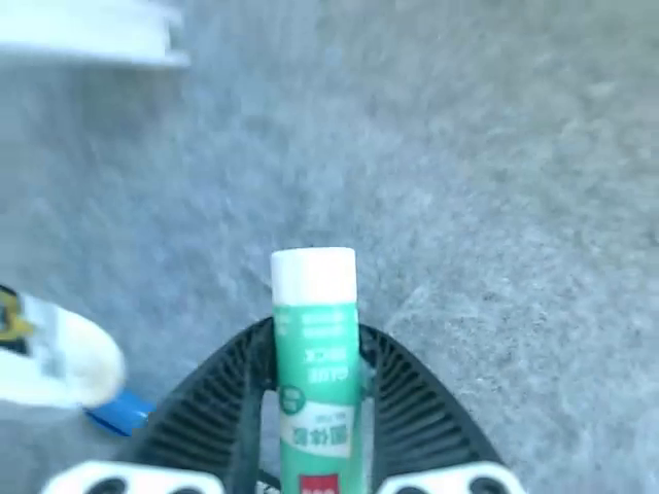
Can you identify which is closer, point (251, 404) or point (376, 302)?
point (251, 404)

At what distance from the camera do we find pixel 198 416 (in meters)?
0.09

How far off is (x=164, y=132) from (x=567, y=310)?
18.1 centimetres

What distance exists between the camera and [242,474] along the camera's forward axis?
0.08 m

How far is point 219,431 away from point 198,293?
10.4 cm

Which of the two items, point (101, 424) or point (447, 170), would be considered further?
point (447, 170)

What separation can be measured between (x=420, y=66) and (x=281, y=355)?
152 millimetres

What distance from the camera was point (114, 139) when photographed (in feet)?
0.66

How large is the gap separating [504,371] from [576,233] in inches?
2.51

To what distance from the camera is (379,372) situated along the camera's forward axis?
10.7 centimetres

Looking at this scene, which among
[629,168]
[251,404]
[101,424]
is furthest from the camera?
[629,168]

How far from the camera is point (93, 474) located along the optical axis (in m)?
0.07

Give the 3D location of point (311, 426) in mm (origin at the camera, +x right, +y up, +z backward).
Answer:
(-7, -42, -109)

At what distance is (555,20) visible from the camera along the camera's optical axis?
0.21 m

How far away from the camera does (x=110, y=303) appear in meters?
0.18

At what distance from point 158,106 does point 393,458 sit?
0.597 feet

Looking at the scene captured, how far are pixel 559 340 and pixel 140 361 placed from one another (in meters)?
0.16

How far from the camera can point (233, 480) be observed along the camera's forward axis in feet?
0.26

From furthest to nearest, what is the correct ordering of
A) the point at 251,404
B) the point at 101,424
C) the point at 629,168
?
the point at 629,168
the point at 101,424
the point at 251,404

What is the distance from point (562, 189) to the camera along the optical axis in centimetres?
19.3

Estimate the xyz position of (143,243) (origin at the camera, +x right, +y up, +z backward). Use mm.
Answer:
(-80, 2, -190)

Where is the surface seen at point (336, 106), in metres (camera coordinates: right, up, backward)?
(-0.002, 0.062, -0.204)

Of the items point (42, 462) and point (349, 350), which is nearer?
point (349, 350)
